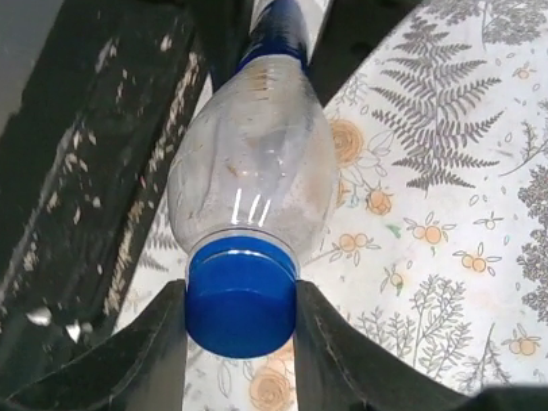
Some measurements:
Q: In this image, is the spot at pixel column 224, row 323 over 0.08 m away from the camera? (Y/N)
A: Y.
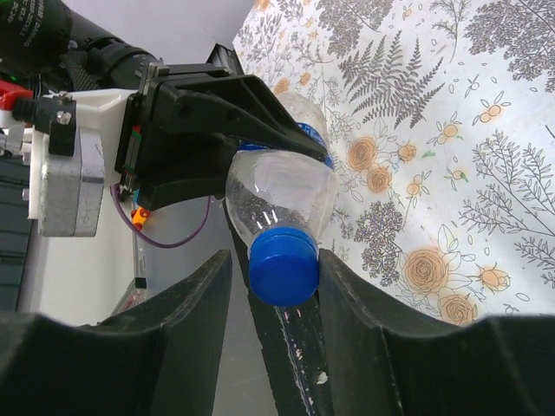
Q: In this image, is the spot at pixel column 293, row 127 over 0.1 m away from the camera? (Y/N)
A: Y.
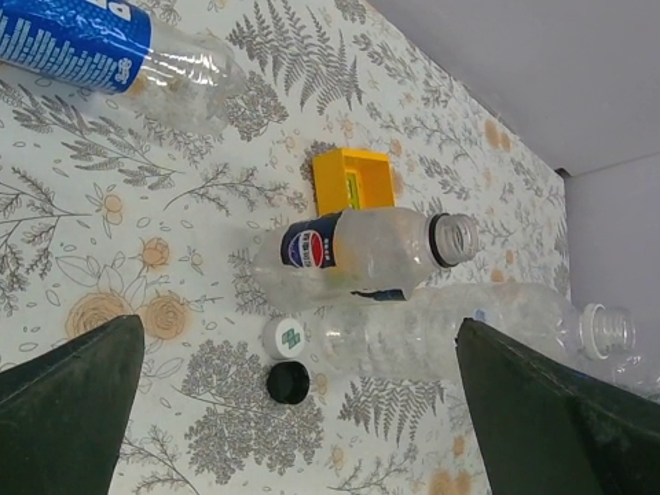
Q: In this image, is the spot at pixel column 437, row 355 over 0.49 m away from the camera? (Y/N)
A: N.
